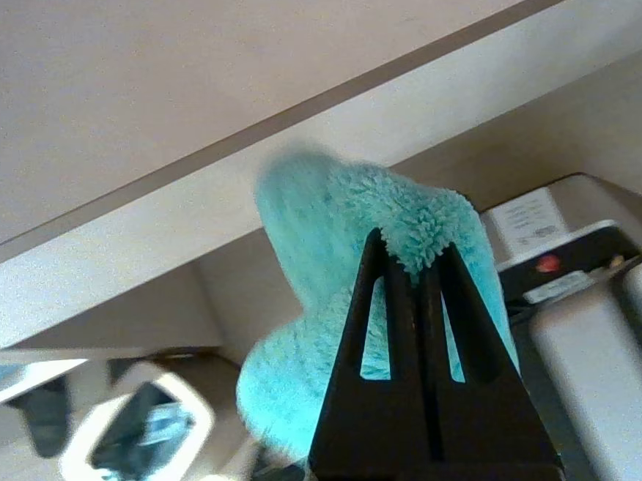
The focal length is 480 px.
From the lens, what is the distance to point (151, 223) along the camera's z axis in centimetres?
33.4

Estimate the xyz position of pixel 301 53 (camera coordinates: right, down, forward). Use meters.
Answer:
(-0.010, -0.108, 0.281)

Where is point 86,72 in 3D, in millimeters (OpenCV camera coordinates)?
(-137, -99, 296)

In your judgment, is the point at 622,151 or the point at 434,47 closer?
the point at 434,47

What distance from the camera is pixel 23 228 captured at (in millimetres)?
285

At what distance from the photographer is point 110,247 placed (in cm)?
34.3

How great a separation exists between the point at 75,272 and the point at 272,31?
22.0 centimetres

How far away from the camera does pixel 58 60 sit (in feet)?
0.98

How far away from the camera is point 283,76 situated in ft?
0.92

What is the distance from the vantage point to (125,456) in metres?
0.88

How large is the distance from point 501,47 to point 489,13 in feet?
0.10

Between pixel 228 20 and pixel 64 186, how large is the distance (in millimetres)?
135

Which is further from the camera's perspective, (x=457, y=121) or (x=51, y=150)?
(x=457, y=121)

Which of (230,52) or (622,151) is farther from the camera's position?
(622,151)

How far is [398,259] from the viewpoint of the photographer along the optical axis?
0.11m

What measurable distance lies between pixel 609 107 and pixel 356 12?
931 mm

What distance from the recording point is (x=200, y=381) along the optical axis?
0.80 m
